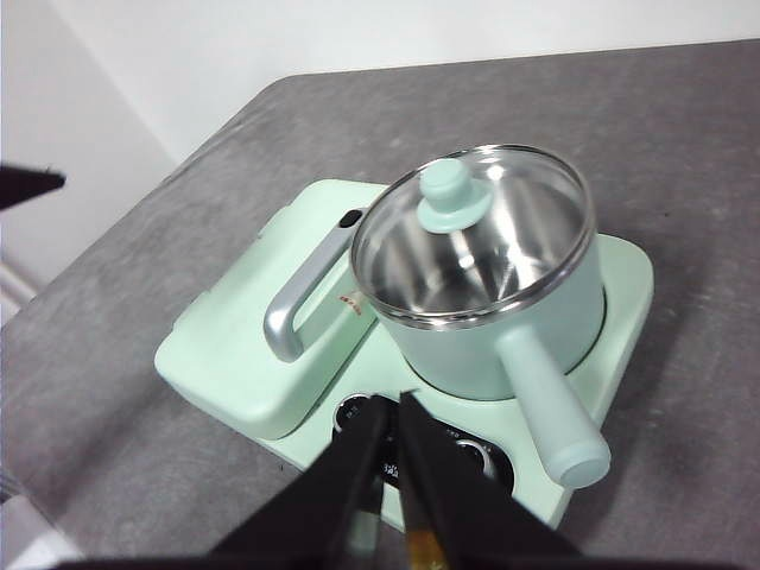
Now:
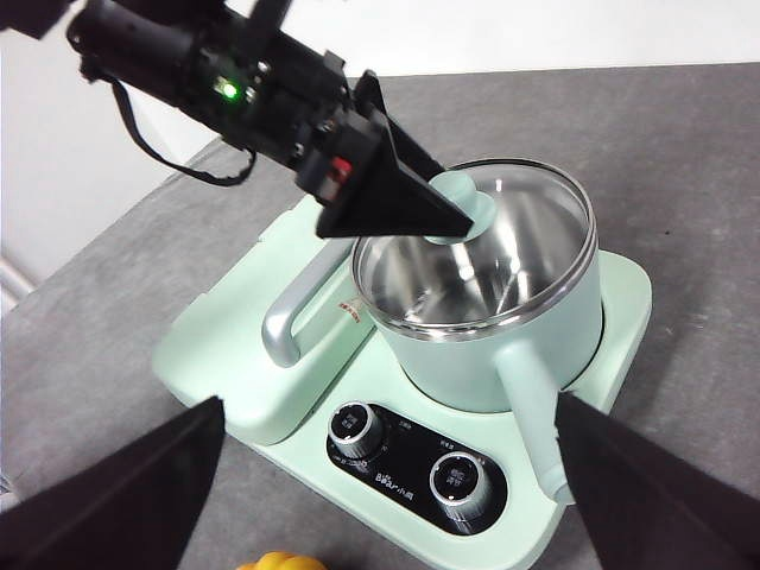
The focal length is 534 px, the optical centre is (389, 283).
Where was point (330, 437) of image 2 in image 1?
[336, 430]
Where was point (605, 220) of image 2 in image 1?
[603, 203]
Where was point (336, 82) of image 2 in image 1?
moved
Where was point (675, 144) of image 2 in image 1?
[672, 125]
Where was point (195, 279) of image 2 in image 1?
[196, 278]
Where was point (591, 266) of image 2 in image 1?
[591, 250]
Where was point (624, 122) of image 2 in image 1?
[620, 105]
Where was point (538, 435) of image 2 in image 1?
[543, 421]
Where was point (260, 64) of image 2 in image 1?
moved
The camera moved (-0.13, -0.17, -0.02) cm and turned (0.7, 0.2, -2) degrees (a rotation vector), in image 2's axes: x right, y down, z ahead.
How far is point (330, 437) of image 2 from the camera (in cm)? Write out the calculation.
Same point in image 1: (336, 430)
Lens distortion: small
Corrected for the turn = (336, 430) rotated by (-0.7, -0.2, 2) degrees = (329, 435)
Disparity in y = 435 - 437 = -2 px, too small to triangulate
Depth by eye ≈ 37.6 cm
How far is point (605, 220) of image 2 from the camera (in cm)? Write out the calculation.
Same point in image 1: (603, 203)
Lens distortion: small
Corrected for the turn = (603, 203) rotated by (-0.7, -0.2, 2) degrees = (603, 217)
Disparity in y = 217 - 220 = -3 px, too small to triangulate
Depth by eye ≈ 51.5 cm
